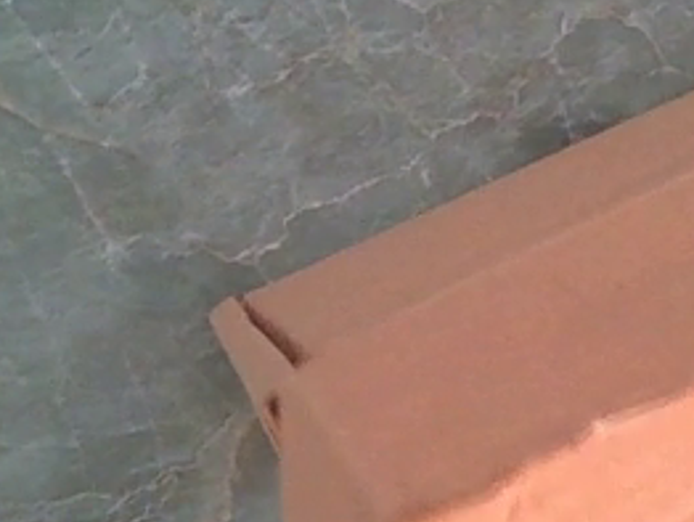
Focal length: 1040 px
[request] Please give distance of the surface at column 157, row 353 from the surface at column 202, row 300. In meters, please.
[reply] about 0.014 m
[request] Please give distance of the surface at column 78, row 141 from the surface at column 390, row 242. In meters, please.
[reply] about 0.062 m
[request] Please give distance of the surface at column 205, row 255 from the surface at column 54, row 17. In meters, please.
[reply] about 0.051 m
[request] Distance from camera to the surface at column 157, row 353: does it exceed 0.1 m? Write 1 for yes and 0 for no.
[reply] 1
[request] What is the distance between the camera and the surface at column 390, row 242? In meters, please.
[reply] about 0.205 m
[request] Can you tell how far the surface at column 54, row 17 is from the camera? In meters, please.
[reply] about 0.210 m
[request] distance from camera to the surface at column 149, row 149? In meters, please.
[reply] about 0.211 m
[request] What is the depth value of the surface at column 78, row 141? In meters, please.
[reply] about 0.210 m
